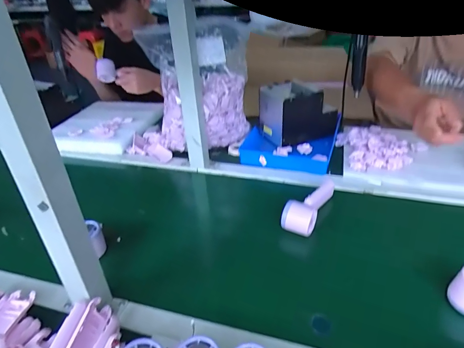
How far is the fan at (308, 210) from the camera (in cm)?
68.9
